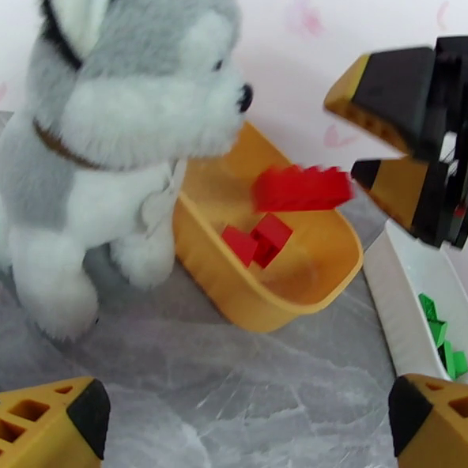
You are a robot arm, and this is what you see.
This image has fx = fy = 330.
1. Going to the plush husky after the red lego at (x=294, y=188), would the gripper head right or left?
left
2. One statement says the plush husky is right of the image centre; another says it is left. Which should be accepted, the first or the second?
the second
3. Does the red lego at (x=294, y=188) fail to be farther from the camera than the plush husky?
no
